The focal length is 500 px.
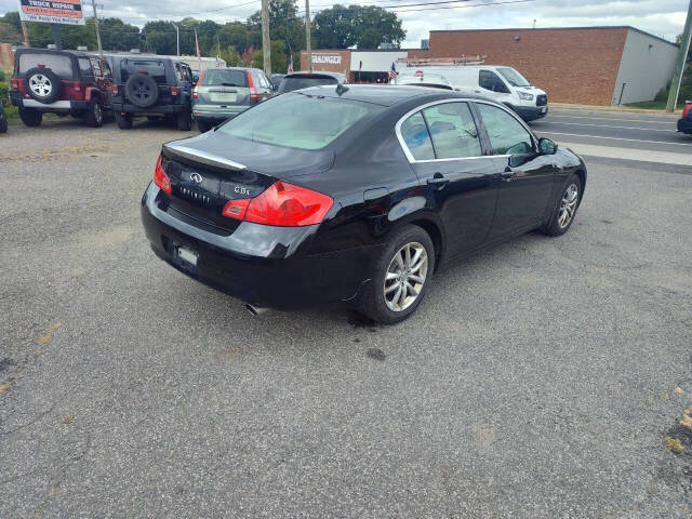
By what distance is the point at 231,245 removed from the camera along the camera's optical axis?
2912 millimetres

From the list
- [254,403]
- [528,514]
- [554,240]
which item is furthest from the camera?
[554,240]

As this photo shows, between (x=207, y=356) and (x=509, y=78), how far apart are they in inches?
681

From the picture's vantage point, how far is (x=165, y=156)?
346 centimetres

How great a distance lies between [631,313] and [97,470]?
3.80m

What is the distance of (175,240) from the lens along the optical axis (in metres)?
3.25

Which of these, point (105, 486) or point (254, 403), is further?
point (254, 403)

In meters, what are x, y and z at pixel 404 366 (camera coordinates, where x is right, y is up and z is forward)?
(0.37, -0.66, 3.13)

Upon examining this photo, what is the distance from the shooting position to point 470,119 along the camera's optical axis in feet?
13.5

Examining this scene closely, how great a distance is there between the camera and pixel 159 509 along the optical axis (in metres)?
2.06

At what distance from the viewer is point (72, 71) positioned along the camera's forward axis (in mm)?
12078

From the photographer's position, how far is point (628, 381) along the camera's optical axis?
10.0 ft

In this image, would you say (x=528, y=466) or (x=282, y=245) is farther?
(x=282, y=245)

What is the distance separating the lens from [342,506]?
6.94ft

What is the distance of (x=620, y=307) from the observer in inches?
159

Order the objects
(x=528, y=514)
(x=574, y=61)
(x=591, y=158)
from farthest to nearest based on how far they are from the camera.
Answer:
(x=574, y=61) → (x=591, y=158) → (x=528, y=514)

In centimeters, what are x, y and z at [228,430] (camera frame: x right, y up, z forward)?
(-59, -86, 252)

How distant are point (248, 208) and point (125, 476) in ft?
4.84

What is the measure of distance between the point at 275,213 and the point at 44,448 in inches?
62.9

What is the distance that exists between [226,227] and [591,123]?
787 inches

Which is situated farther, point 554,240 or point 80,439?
point 554,240

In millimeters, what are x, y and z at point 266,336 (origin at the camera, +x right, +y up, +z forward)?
(-535, -520, 3377)

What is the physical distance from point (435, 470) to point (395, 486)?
0.22 meters
